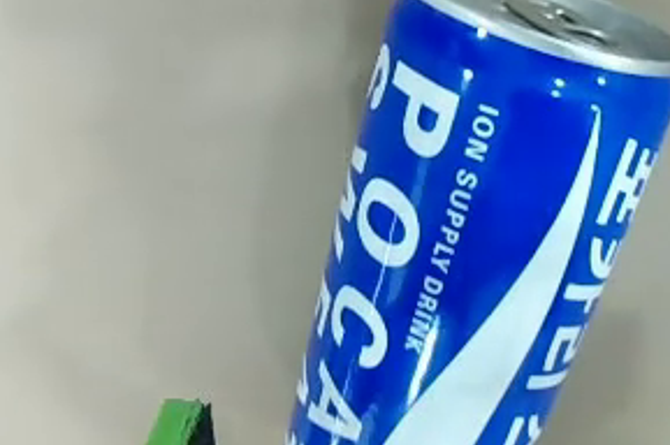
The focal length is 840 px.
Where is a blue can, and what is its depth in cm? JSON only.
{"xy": [518, 96], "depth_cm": 12.1}
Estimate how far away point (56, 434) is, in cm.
23.0
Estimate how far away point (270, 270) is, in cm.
19.8
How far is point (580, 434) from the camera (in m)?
0.21
